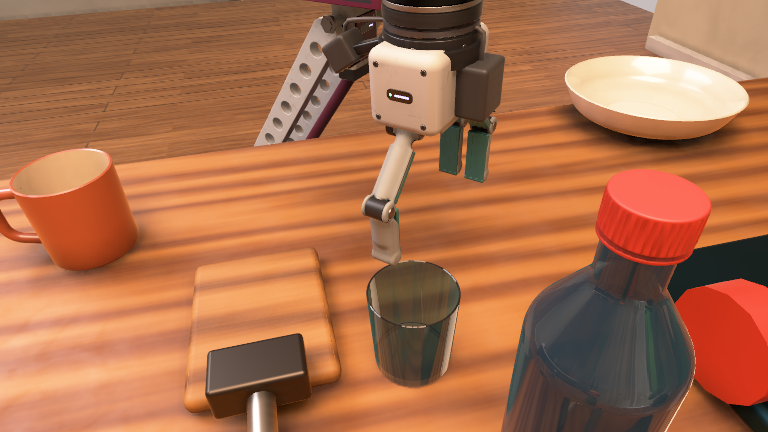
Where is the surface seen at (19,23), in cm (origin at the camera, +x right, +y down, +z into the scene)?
(-351.8, -185.8, 482.0)

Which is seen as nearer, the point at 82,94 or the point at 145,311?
the point at 145,311

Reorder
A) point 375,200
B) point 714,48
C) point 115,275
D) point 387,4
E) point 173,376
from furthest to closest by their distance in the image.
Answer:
1. point 714,48
2. point 115,275
3. point 173,376
4. point 375,200
5. point 387,4

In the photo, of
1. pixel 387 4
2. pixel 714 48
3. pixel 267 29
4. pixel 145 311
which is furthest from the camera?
pixel 267 29

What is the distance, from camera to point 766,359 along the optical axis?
0.317m

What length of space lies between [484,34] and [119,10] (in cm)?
588.9

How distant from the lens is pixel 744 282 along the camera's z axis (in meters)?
0.354

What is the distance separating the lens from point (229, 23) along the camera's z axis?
4.621m

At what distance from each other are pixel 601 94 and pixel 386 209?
0.611 meters

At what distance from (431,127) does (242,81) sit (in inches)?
134.07

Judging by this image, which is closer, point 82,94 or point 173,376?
point 173,376

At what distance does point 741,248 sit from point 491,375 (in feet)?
0.925

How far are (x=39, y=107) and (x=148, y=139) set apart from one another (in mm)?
1005

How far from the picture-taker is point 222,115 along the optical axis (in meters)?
3.016

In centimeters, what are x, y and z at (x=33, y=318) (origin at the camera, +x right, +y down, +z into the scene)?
(-32.3, 9.5, 46.1)

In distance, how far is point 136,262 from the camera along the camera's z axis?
1.705 ft

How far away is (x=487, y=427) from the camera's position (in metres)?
0.363

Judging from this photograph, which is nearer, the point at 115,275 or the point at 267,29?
the point at 115,275

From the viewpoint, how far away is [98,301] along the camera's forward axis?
18.73 inches

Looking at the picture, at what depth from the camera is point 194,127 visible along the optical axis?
9.496ft

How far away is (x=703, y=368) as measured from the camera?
370mm

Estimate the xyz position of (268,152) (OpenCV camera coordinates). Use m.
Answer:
(-0.162, -0.089, 0.701)

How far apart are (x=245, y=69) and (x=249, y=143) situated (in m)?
1.173
